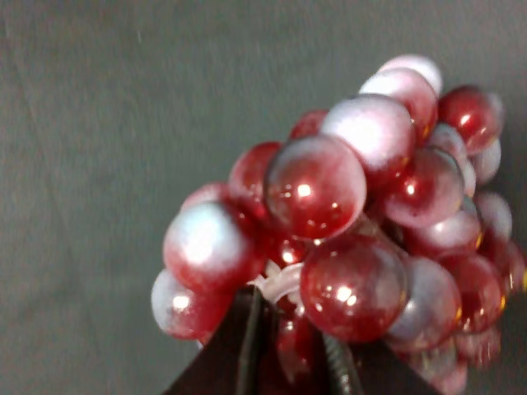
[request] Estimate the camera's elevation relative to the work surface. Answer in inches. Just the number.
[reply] 8.7
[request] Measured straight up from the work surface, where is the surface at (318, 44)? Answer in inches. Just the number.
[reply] 0.0
